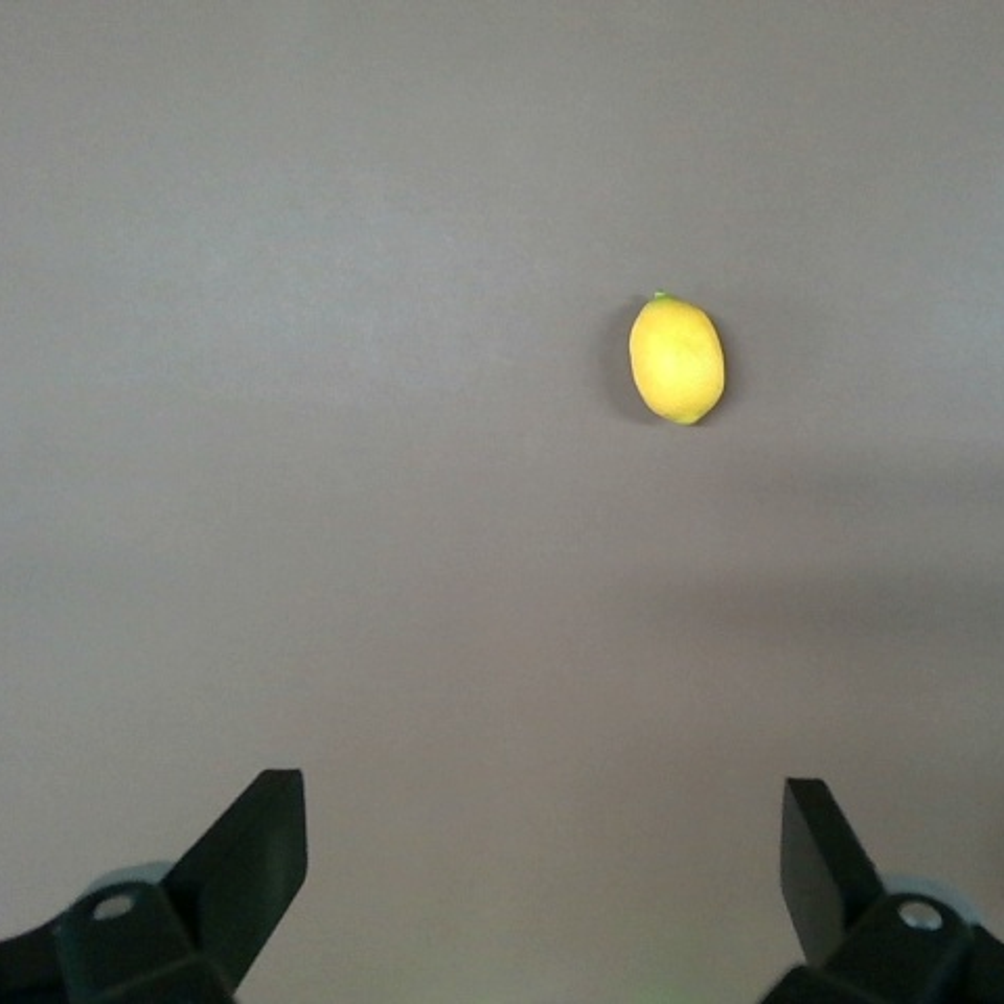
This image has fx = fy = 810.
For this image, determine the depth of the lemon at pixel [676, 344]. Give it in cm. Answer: Close to 54.3 centimetres.
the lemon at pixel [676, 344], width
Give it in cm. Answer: It's about 6.2 centimetres across.
